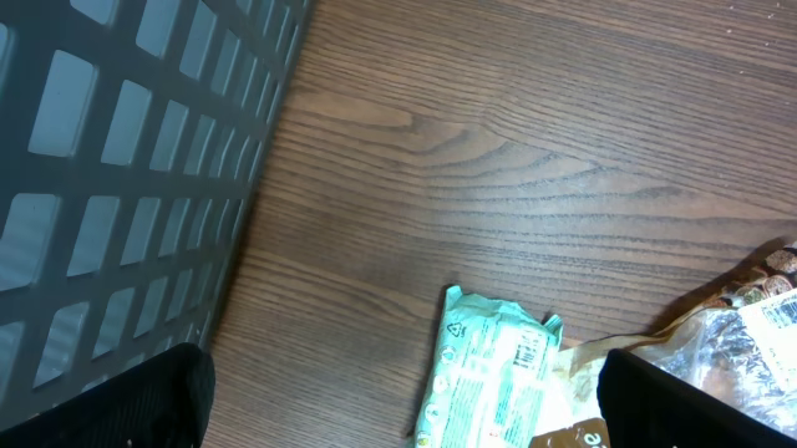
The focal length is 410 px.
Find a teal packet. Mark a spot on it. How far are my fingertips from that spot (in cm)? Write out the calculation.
Where the fingertips would meet: at (395, 368), depth ≈ 9.5 cm
Teal packet: at (496, 349), depth ≈ 25.7 cm
Ahead = object depth - fingertip depth = 25.7 - 9.5 = 16.2 cm
Right of the fingertips ≈ 6.2 cm
Down from the fingertips ≈ 4.5 cm
Total distance = sqrt(ahead^2 + right^2 + down^2) = sqrt(16.2^2 + 6.2^2 + 4.5^2) = 17.9 cm
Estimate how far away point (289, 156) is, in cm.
28.7
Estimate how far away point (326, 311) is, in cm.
28.8
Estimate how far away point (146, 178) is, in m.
0.161
